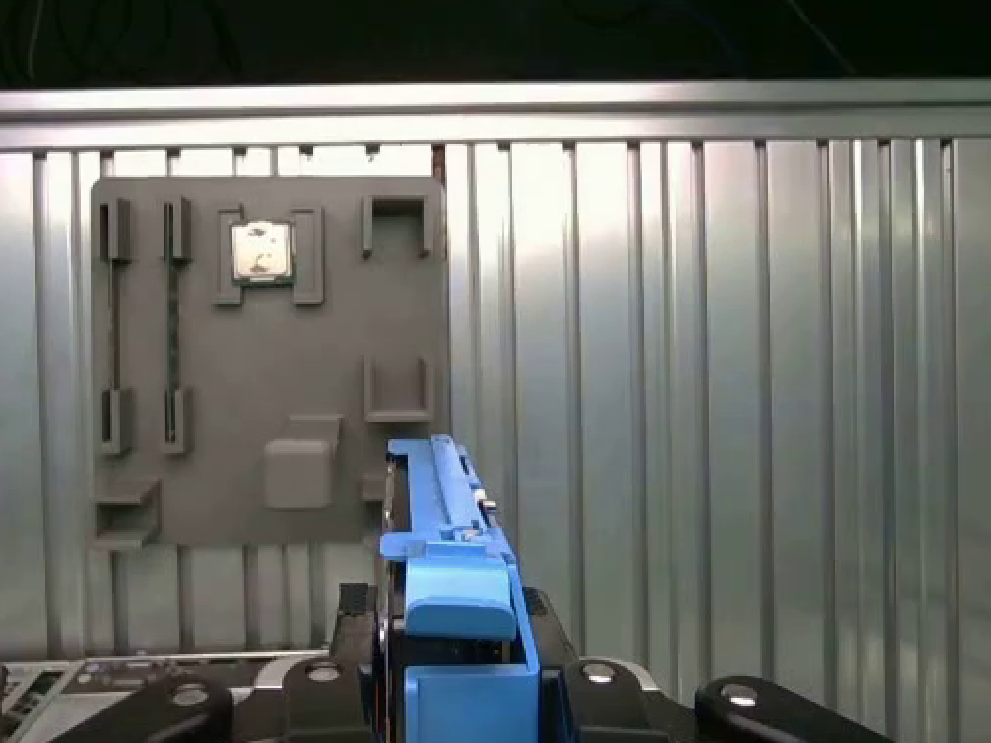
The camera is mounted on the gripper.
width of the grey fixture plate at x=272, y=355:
21.0 cm.
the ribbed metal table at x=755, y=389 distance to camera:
47.5 cm.
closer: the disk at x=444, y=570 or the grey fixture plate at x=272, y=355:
The disk.
